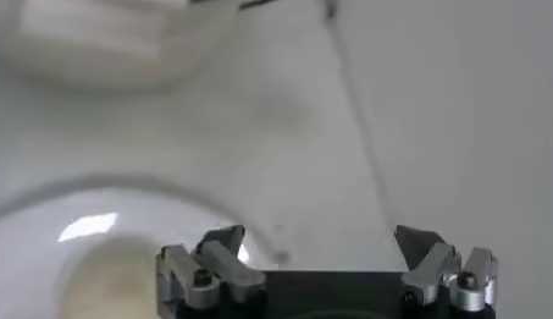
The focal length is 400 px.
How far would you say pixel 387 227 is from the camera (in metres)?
0.43

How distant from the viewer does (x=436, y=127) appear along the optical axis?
467 mm

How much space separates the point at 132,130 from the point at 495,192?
34.8 centimetres

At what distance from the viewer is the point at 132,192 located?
33.7 cm

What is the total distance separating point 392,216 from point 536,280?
143 mm

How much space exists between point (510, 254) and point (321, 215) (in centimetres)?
18.7

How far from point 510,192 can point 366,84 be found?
19.1 centimetres

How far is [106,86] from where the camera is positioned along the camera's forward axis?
364 mm

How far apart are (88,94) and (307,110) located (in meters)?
0.21

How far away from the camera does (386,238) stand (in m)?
0.42

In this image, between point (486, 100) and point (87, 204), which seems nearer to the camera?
point (87, 204)

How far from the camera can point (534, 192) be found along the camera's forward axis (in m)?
0.35

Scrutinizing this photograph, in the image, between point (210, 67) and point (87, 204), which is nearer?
point (87, 204)

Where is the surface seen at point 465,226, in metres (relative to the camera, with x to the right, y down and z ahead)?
(0.207, 0.073, 0.428)

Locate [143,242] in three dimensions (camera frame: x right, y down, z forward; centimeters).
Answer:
(-10.8, 6.7, 33.8)

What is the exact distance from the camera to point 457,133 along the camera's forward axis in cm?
43.6

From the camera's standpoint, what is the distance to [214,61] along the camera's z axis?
0.40 metres

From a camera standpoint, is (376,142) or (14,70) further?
(376,142)

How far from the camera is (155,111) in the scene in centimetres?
37.1

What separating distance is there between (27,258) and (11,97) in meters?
0.13

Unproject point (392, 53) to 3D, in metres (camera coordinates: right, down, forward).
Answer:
(0.146, -0.133, 0.486)
